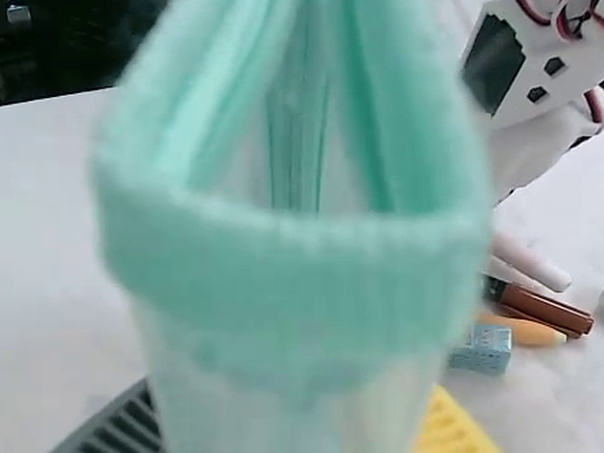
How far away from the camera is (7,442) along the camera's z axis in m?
0.251

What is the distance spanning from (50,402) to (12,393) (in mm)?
19

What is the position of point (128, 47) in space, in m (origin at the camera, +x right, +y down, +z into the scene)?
(-0.217, -0.224, 0.758)

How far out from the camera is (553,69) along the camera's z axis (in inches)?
9.34

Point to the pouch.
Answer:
[294, 244]

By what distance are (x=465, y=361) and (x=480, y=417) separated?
0.082 ft

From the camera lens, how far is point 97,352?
0.936 feet

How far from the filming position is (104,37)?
0.747m

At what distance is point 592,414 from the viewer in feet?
0.877

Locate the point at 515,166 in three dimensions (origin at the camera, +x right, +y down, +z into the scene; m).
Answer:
(0.093, -0.026, 0.275)

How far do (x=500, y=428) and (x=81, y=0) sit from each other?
0.681 m

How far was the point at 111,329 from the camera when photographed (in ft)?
0.969

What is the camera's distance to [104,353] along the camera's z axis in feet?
0.934

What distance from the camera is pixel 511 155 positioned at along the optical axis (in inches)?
10.62

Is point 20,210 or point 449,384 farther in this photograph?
point 20,210

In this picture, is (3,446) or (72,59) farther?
(72,59)

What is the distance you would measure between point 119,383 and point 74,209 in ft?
0.429

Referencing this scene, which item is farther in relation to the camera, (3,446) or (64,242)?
(64,242)
